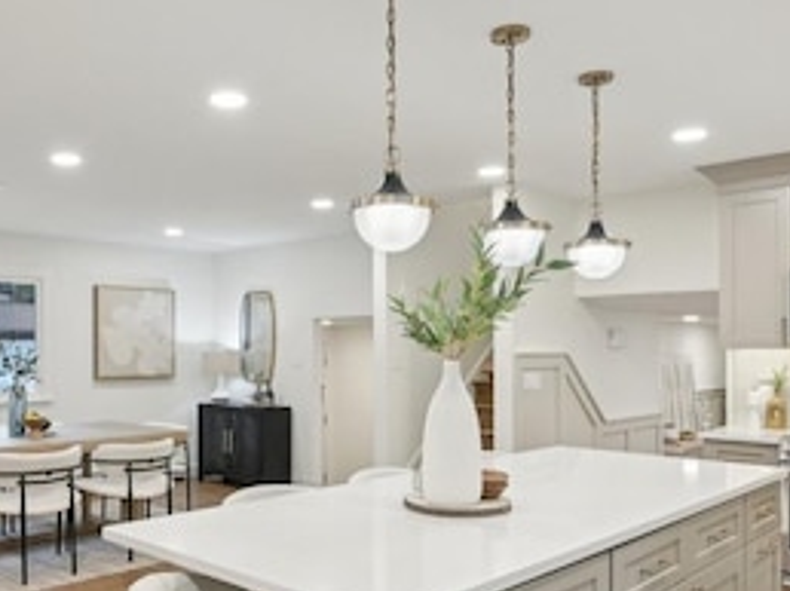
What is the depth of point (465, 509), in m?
2.403
